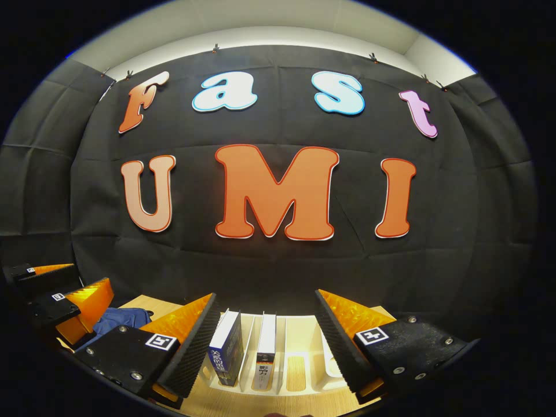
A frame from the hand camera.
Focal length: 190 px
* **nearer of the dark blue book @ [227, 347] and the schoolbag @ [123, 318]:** The dark blue book.
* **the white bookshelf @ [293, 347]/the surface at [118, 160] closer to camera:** The white bookshelf @ [293, 347].
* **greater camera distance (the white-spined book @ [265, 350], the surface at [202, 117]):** The surface at [202, 117].
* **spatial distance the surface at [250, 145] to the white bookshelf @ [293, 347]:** 672 mm.
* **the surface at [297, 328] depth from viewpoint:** 376 mm.
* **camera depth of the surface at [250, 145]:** 514 mm.
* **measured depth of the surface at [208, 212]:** 541 mm.
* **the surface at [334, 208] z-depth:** 535 mm.
